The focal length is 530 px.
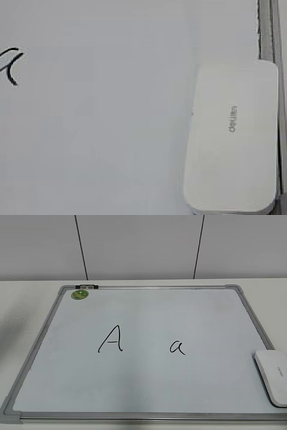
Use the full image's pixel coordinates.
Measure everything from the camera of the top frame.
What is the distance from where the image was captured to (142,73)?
1.486 feet

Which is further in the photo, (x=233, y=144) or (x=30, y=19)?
(x=30, y=19)

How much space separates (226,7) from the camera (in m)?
0.49

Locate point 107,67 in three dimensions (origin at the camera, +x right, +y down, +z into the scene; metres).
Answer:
(-0.030, -0.033, 0.465)

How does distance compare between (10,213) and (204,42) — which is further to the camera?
(204,42)

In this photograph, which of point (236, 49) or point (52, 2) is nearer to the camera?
point (236, 49)

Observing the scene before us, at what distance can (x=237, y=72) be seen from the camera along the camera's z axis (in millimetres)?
411

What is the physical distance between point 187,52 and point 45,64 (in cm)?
12.4

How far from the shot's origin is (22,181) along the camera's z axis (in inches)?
15.85

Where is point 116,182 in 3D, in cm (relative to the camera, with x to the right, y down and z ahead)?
(-1.9, 5.5, 38.7)

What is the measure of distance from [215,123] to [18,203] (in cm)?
15.3

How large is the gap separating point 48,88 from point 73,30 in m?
0.07

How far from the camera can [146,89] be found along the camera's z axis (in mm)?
441

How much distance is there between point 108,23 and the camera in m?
0.50

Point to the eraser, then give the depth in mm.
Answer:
(231, 138), 378 mm

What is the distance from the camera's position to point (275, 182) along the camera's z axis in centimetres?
34.3

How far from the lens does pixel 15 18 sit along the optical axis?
526 millimetres
